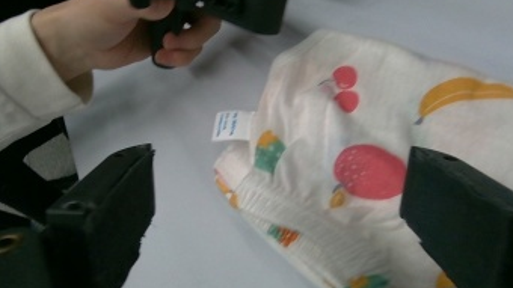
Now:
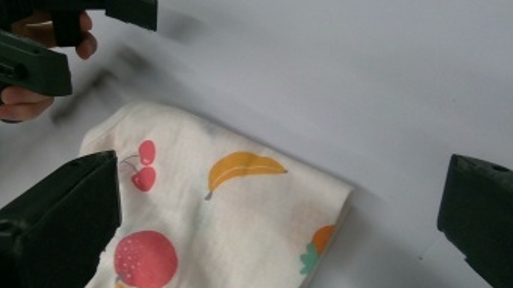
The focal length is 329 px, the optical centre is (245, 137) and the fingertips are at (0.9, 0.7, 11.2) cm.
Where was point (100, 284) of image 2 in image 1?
[314, 191]
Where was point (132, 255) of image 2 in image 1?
[357, 164]
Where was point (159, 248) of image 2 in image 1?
[388, 159]
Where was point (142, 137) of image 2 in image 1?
[338, 63]
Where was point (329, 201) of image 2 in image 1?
out of view
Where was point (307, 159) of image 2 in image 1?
out of view
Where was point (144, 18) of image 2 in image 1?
out of view
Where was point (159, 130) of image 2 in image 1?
[360, 55]
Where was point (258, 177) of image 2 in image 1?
[491, 101]
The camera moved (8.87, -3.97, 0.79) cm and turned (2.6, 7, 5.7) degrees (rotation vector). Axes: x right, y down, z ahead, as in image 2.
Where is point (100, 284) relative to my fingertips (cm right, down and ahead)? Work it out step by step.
Same point in image 1: (314, 191)
Lens distortion: small
Corrected for the turn = (314, 191) rotated by (-2.6, -7, -5.7) degrees = (279, 200)
Disparity in x = 279 - 100 = 179 px
Pixels from centre = 279 - 245 = 34 px
Depth = (focal length * move right - pixels from centre * move ahead) / disparity = (329 * 8.87 - 34 * 0.79) / 179 = (2918.23 - 26.86) / 179 = 2891.37 / 179 = 16.2 cm
Right of the camera = (x - centre x) * depth / focal length = (100 - 245) * 16.2 / 329 = -7.1 cm
Down from the camera = (y - centre y) * depth / focal length = (284 - 137) * 16.2 / 329 = 7.2 cm
Offset = (right, down, depth) - fingertips = (-7.1, 7.2, 16.2) - (0.9, 0.7, 11.2) = (-8.0, 6.5, 5.0) cm
Is that point where the fingertips would close? no
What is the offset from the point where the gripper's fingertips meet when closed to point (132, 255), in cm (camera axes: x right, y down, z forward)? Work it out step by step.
Same point in image 1: (357, 164)
Lens distortion: small
Corrected for the turn = (357, 164) rotated by (-2.6, -7, -5.7) degrees = (317, 169)
Disparity in x = 317 - 132 = 185 px
Pixels from centre = 317 - 245 = 72 px
Depth = (focal length * move right - pixels from centre * move ahead) / disparity = (329 * 8.87 - 72 * 0.79) / 185 = (2918.23 - 56.88) / 185 = 2861.35 / 185 = 15.5 cm
Right of the camera = (x - centre x) * depth / focal length = (132 - 245) * 15.5 / 329 = -5.3 cm
Down from the camera = (y - centre y) * depth / focal length = (255 - 137) * 15.5 / 329 = 5.6 cm
Offset = (right, down, depth) - fingertips = (-5.3, 5.6, 15.5) - (0.9, 0.7, 11.2) = (-6.2, 4.9, 4.3) cm
Is that point where the fingertips would close? no
